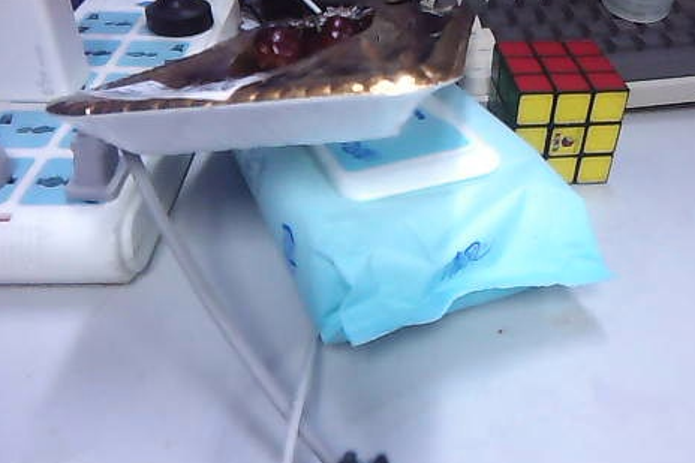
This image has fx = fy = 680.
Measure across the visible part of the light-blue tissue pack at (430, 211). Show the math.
Actual span ≈ 11.5 cm
Endpoints: (285, 257), (557, 173)
Span in the image = √((557 − 285)² + (257 − 173)²) = 285 px
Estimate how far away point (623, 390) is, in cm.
25.4
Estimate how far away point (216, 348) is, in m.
0.265
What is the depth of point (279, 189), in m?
0.273
